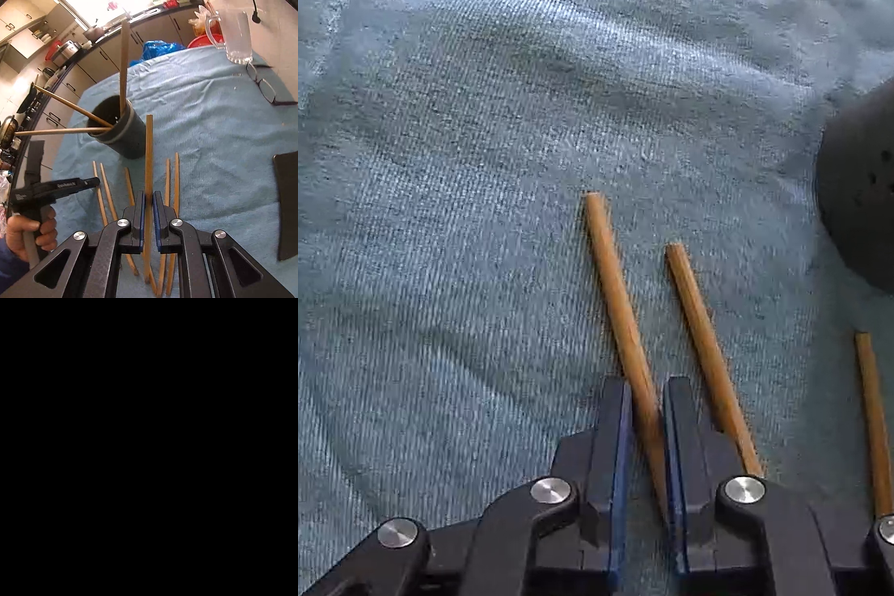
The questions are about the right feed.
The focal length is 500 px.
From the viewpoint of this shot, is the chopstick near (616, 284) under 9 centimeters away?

no

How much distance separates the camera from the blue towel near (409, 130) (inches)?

roughly 4.9 inches

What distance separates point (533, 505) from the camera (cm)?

roughly 7.8 centimeters

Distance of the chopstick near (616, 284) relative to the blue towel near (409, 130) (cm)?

roughly 7.1 centimeters

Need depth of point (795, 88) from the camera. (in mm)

roughly 153 millimeters

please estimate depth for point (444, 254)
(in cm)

roughly 12.4 centimeters

